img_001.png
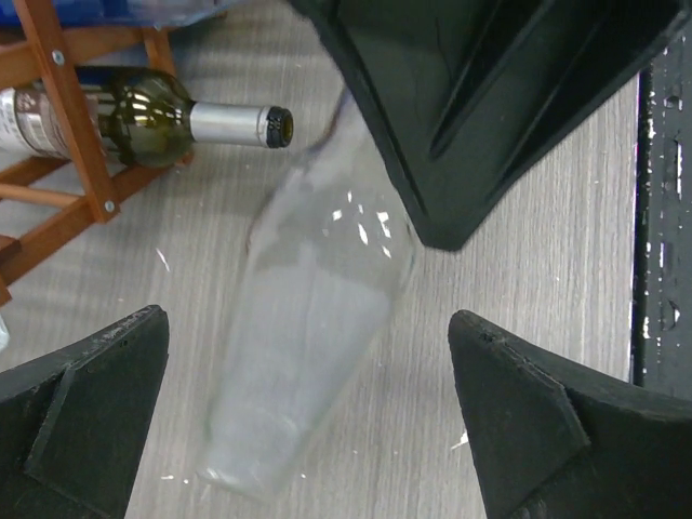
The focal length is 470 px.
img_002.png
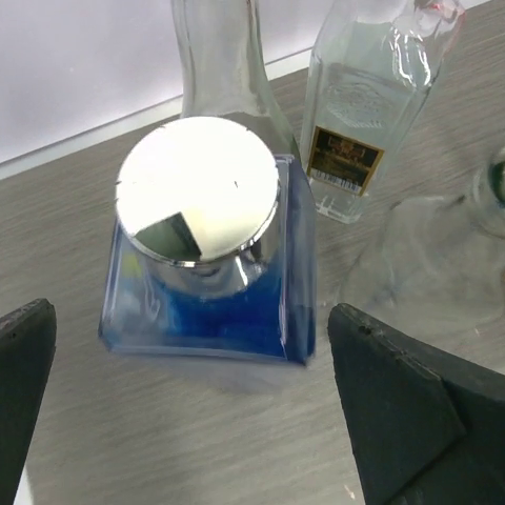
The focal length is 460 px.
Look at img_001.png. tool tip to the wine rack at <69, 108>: 24.9 centimeters
